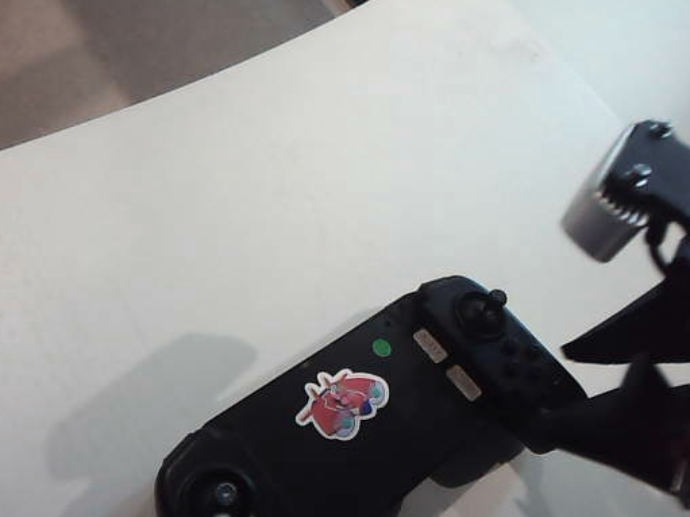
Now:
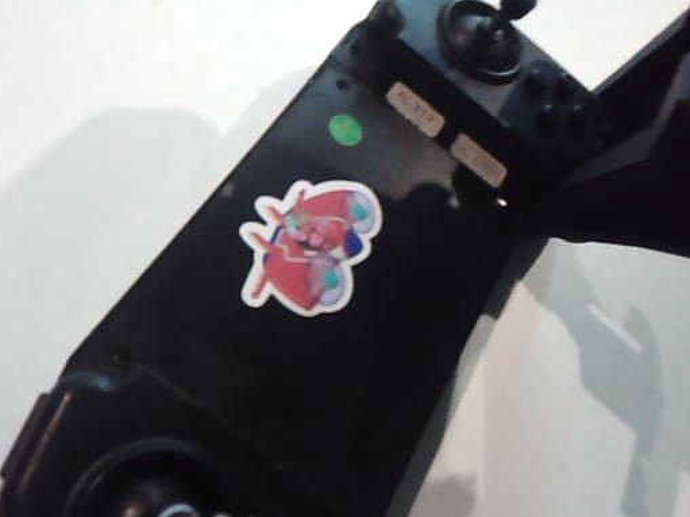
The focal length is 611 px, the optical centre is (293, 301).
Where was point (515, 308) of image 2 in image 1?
[469, 494]
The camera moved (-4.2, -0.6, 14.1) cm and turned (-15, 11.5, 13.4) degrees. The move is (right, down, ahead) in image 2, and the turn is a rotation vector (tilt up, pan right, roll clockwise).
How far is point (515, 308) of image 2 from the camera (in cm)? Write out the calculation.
In image 1: (469, 494)
Lens distortion: small
Corrected for the turn = (469, 494) rotated by (15, -11.5, -13.4) degrees = (357, 297)
Disparity in x = 357 - 515 = -158 px
Pixels from centre = 357 - 293 = 64 px
Depth = (focal length × move right - pixels from centre × move ahead) / disparity = (611 × (-4.2) - 64 × 14.1) / (-158) = (-2566.2 - 902.4) / (-158) = -3468.6 / (-158) = 22.0 cm
